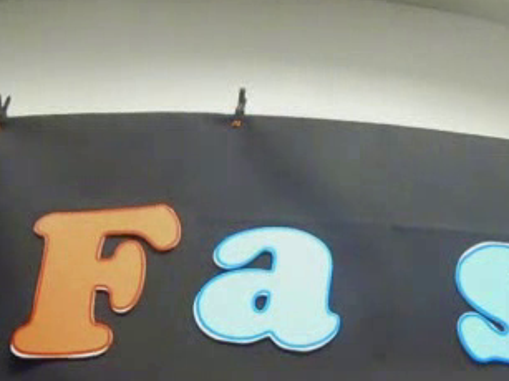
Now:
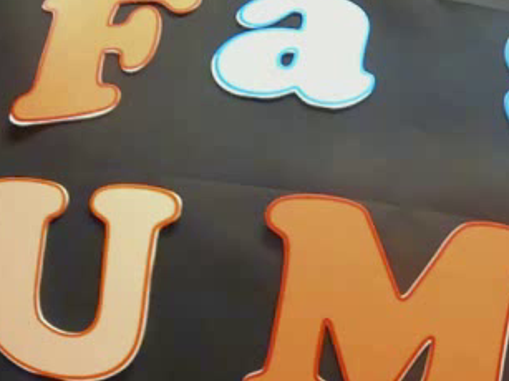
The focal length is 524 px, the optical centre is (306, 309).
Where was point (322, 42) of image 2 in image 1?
[291, 283]
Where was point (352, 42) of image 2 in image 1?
[317, 281]
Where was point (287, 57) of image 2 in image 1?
[261, 300]
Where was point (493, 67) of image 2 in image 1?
[445, 292]
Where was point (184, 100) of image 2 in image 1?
[171, 343]
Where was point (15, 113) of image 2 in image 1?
[16, 344]
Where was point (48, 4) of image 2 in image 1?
[40, 227]
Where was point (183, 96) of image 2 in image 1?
[170, 340]
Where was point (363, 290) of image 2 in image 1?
out of view
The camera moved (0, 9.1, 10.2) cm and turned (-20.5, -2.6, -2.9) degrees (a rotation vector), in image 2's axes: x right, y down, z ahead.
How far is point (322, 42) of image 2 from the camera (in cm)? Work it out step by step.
In image 1: (291, 283)
Lens distortion: too large to triangulate
Estimated depth: about 64.2 cm
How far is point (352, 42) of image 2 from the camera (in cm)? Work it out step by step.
In image 1: (317, 281)
Lens distortion: too large to triangulate
Estimated depth: about 64.1 cm
